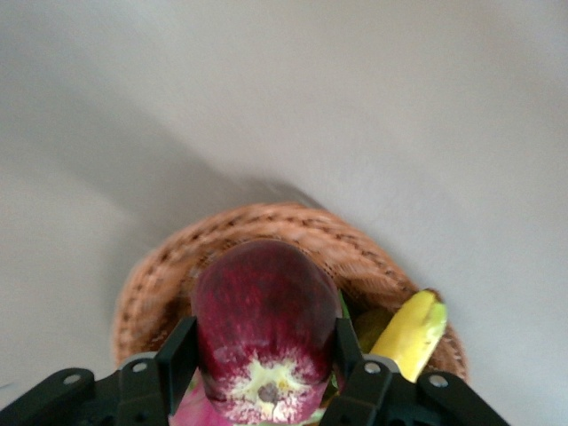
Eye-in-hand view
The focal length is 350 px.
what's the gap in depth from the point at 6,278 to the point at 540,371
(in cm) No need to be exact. 12
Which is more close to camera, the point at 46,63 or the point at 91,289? point at 46,63
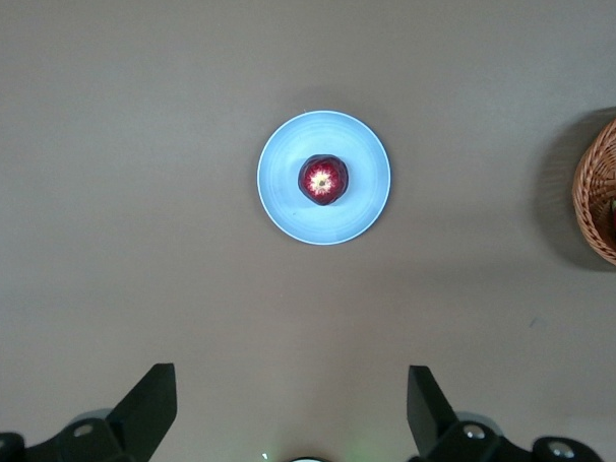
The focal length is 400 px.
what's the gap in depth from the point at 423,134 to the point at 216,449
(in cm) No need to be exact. 12
